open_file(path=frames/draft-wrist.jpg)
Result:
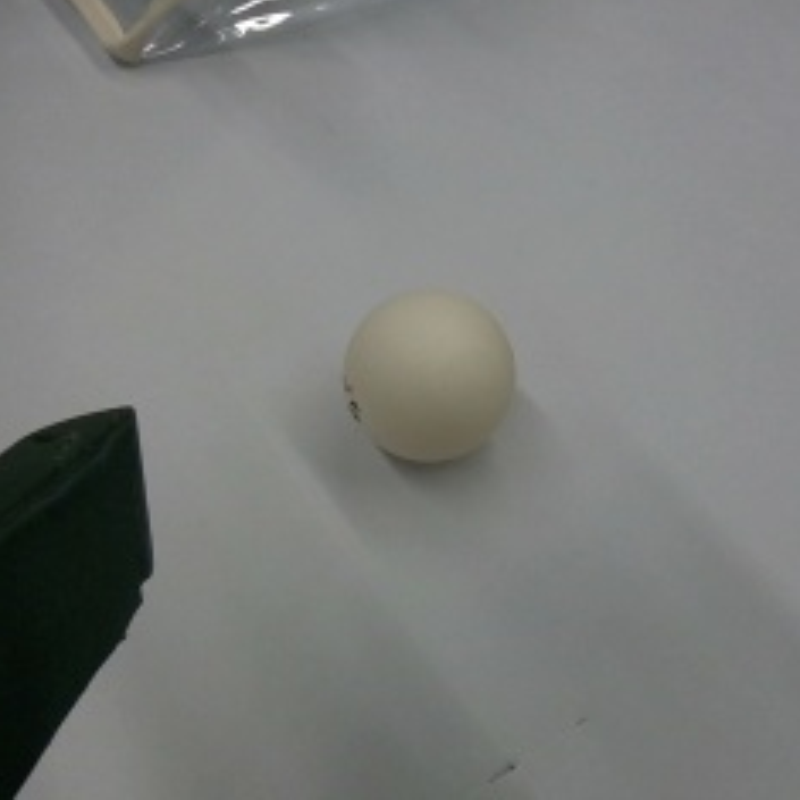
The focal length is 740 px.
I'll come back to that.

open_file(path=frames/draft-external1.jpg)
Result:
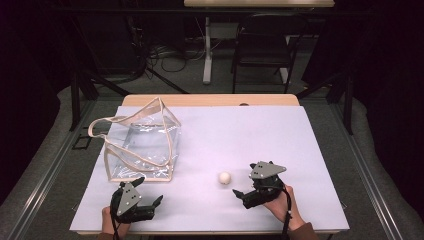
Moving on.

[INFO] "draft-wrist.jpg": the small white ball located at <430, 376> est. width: 0.04m
